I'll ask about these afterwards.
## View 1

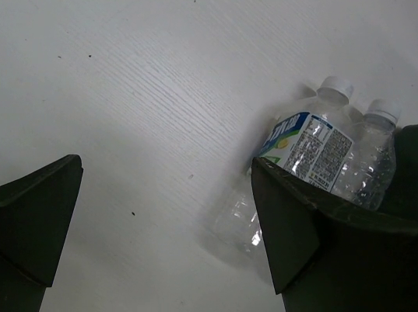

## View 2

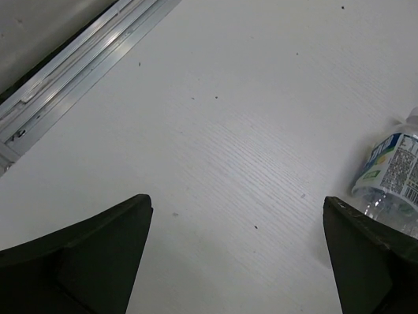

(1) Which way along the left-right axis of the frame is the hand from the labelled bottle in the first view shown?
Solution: Left
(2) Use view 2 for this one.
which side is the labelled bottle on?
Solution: Right
